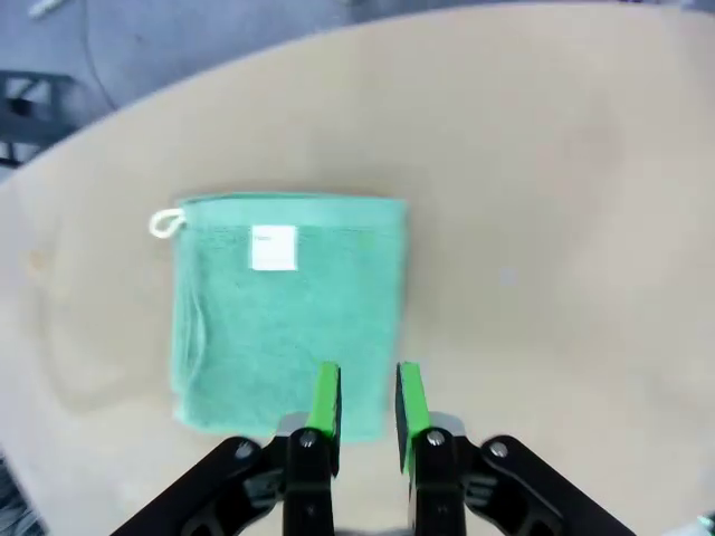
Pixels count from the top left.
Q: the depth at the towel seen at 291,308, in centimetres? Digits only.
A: 30.3
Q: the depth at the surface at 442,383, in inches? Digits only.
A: 12.2
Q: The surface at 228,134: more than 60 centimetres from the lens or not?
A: no
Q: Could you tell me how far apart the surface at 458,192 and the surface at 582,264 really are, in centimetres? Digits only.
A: 11.3
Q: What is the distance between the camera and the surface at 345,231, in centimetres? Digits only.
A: 28.4
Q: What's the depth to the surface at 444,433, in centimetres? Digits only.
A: 9.9
